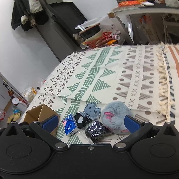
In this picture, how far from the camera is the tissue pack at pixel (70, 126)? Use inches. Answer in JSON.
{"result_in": 12.8}
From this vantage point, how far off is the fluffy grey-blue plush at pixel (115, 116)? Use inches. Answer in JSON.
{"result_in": 9.9}
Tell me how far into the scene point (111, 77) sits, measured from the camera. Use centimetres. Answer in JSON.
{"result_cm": 42.2}
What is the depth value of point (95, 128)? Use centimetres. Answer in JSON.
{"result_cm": 28.3}
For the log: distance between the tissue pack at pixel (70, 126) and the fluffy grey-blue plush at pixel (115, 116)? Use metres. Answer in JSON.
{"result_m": 0.161}
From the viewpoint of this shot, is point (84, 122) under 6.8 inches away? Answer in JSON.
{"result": false}
